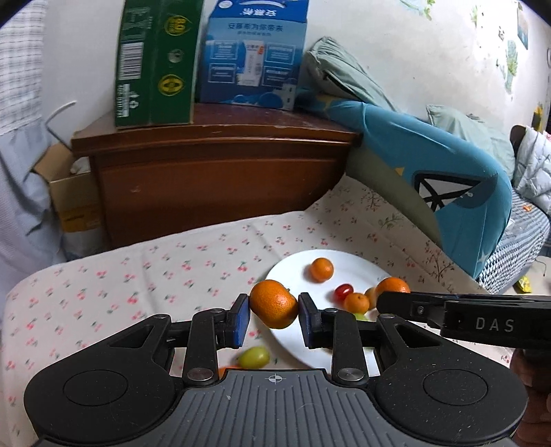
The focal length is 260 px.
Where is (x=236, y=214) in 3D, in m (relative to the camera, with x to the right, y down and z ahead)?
(-0.072, -0.042, 0.461)

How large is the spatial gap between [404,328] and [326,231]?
14.98 inches

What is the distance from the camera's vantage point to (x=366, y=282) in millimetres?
355

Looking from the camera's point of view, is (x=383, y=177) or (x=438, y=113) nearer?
(x=383, y=177)

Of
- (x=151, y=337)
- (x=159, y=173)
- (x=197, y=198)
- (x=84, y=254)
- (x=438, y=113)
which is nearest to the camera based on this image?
(x=151, y=337)

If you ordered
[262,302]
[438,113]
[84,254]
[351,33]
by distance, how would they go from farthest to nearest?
[438,113] > [351,33] > [84,254] > [262,302]

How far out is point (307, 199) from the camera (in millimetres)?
503

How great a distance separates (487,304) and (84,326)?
35.7 centimetres

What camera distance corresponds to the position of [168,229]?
42.1 centimetres

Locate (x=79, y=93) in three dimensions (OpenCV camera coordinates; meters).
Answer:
(-0.572, -0.419, 0.489)

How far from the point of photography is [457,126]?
0.809 meters

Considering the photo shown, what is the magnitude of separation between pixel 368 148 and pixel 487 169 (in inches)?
9.25

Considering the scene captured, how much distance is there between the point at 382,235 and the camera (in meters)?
0.405

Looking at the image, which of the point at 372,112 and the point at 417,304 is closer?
the point at 417,304

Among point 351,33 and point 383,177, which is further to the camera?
point 351,33

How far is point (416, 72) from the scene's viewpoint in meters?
0.816

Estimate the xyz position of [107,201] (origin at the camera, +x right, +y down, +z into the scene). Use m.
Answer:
(-0.269, -0.057, 0.343)

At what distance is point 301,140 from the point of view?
0.402 meters

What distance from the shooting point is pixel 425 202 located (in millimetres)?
335

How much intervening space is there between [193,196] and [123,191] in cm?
11.8

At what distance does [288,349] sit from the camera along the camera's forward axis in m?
0.243

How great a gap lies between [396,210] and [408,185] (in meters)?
0.047

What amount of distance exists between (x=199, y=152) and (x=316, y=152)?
0.209 m
